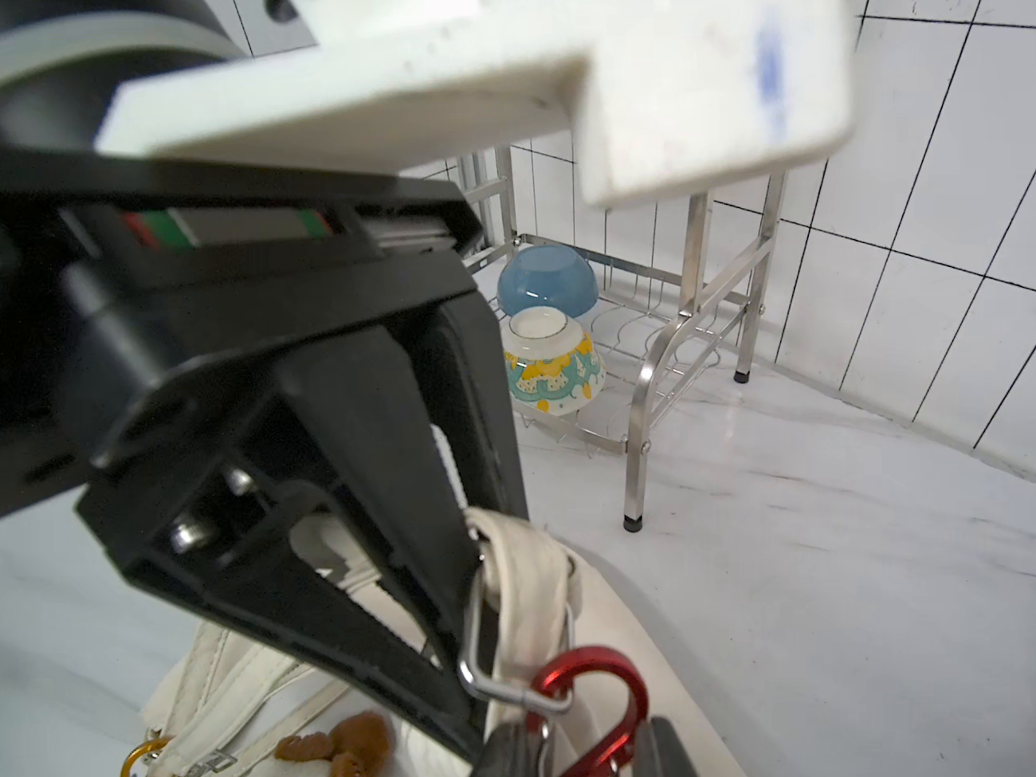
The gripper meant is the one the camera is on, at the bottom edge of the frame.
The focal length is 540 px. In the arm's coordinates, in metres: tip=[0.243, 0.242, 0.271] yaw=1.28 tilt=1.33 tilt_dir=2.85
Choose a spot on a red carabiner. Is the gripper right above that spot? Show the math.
Red carabiner: pixel (590, 659)
Spot straight below the gripper: (583, 747)
Gap right in the picture ≈ 0.002 m
Gap up in the picture ≈ 0.008 m
Picture right, in the arm's axes = (cos(yaw), sin(yaw)) = (cos(1.28), sin(1.28)) = (0.287, 0.958)
Picture up, in the arm's axes = (-sin(yaw), cos(yaw)) = (-0.958, 0.287)
Move = gap right · picture right + gap up · picture up = 0.002 · (0.287, 0.958) + 0.008 · (-0.958, 0.287) = (-0.007, 0.004) m
New position = tip + move = (0.243, 0.242) + (-0.007, 0.004) = (0.236, 0.246) m
Length of the move = √((-0.007)² + 0.004²) = 0.008 m
Lined up (within 0.02 m)? 0.008 < 0.02, so yes
